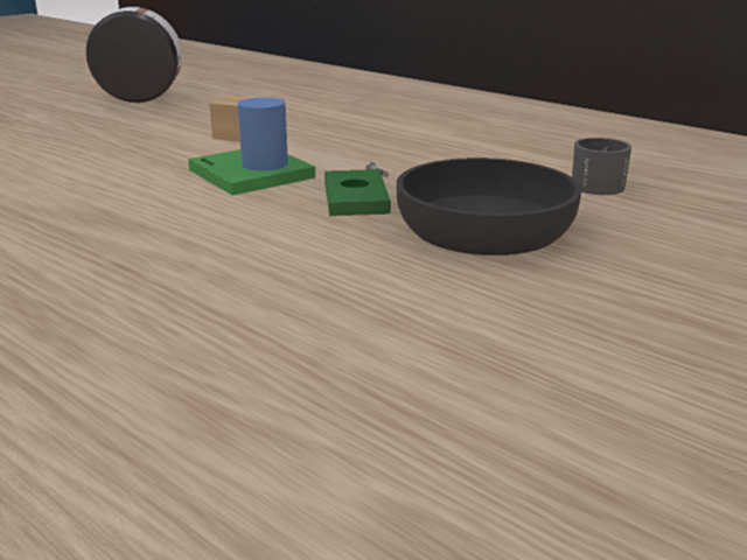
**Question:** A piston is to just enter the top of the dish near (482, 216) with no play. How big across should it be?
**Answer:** approximately 3.9 inches

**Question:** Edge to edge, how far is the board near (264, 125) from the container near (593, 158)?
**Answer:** approximately 6.9 inches

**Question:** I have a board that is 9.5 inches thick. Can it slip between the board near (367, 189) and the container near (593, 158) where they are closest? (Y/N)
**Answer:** N

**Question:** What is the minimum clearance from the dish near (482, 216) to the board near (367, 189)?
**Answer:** approximately 0.4 inches

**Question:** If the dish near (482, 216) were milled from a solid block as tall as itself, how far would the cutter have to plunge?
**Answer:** approximately 0.9 inches

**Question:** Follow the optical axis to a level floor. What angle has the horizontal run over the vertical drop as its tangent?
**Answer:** approximately 65 deg

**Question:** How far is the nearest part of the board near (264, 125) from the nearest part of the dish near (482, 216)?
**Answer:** approximately 3.6 inches

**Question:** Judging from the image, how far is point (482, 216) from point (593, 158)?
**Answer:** approximately 5.6 inches

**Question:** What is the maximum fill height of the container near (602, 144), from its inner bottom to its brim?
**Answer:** approximately 1.0 inches

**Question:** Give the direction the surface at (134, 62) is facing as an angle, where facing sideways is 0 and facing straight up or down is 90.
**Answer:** approximately 0 deg

